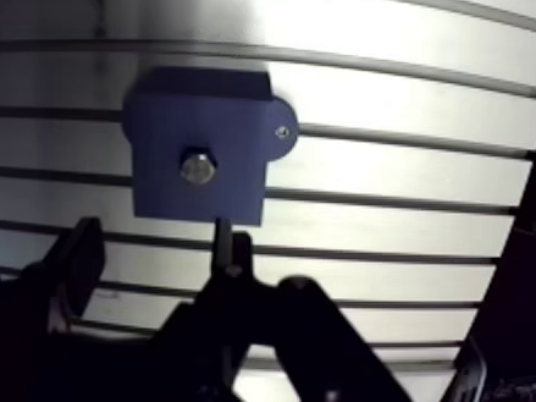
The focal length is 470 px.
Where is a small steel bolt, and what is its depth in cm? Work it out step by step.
Pixel: (198, 169)
Opposite edges: (181, 168), (215, 168)
Span in pixels = 215 - 181 = 34 px
Actual span ≈ 1.8 cm
Distance from the camera = focal length * actual span / span in pixels = 470 * 1.8 / 34 = 24.9 cm
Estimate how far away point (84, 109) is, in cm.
31.8
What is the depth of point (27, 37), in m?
0.289
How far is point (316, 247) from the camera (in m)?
0.357
